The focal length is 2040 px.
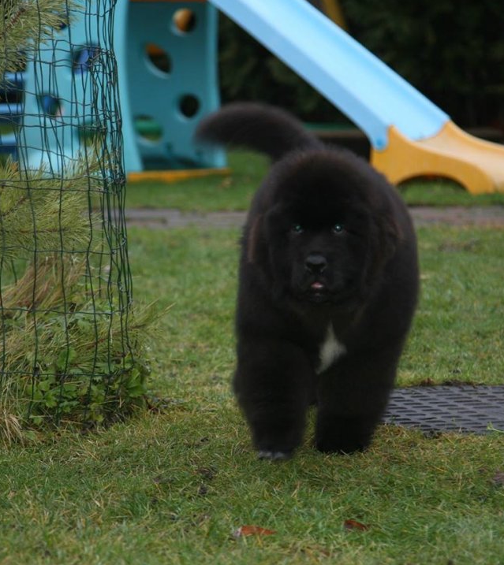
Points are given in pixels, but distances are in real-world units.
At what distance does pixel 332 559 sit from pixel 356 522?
0.57m

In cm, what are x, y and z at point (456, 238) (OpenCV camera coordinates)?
(165, -36, 1646)

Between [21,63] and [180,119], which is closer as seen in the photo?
[21,63]

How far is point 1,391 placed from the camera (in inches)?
307

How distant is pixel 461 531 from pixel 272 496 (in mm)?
837

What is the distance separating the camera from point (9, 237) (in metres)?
7.71

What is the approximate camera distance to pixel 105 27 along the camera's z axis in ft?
27.7

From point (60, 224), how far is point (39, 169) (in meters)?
0.26

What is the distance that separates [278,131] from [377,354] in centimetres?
155

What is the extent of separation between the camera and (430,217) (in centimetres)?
1885

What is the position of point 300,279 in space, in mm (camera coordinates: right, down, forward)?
(159, -10, 6632)

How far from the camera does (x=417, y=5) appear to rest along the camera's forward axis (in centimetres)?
2999

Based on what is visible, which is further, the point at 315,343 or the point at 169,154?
the point at 169,154

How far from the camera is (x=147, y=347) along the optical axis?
8675 millimetres

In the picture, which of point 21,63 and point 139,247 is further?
point 139,247

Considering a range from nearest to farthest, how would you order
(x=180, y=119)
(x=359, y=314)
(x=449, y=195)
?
(x=359, y=314), (x=449, y=195), (x=180, y=119)

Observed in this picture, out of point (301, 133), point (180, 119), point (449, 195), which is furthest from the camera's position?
point (180, 119)

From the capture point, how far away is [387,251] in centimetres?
693

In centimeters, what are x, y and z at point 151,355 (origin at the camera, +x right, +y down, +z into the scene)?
(-50, 37, 1019)

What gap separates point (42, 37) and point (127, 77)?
1930 cm

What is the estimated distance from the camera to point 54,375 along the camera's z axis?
26.0 ft

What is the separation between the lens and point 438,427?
7994 millimetres

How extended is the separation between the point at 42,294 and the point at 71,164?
0.87 metres
